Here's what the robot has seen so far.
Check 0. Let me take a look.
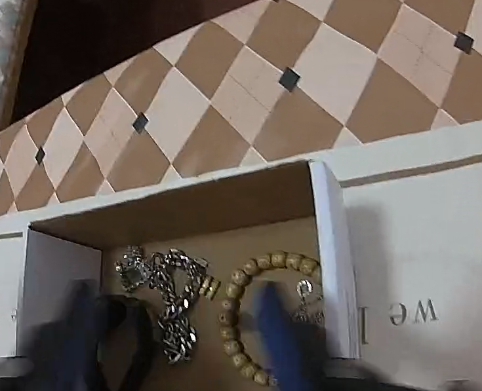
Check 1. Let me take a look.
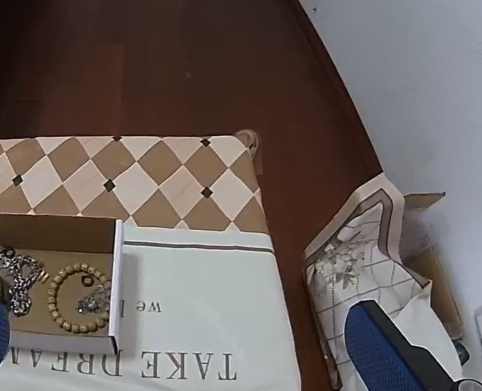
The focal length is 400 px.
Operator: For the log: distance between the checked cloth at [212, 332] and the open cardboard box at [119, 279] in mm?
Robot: 122
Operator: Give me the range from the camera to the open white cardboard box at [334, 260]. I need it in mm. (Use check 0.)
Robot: 147
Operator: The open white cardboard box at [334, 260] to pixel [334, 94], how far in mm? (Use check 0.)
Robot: 132
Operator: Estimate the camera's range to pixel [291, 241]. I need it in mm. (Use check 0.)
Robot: 228
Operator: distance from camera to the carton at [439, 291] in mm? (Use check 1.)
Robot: 805
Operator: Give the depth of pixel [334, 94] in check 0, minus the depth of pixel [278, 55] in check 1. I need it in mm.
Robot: -1262
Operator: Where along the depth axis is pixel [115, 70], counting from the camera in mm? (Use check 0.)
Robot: 334
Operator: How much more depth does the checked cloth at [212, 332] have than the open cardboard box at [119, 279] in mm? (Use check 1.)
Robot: 63
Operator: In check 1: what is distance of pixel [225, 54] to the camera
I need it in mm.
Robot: 1443
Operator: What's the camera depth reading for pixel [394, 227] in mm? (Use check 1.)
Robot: 797
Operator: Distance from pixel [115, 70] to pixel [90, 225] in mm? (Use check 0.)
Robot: 170
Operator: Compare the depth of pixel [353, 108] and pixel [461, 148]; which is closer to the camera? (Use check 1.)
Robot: pixel [461, 148]
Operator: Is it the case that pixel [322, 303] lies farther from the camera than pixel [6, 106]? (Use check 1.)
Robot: no
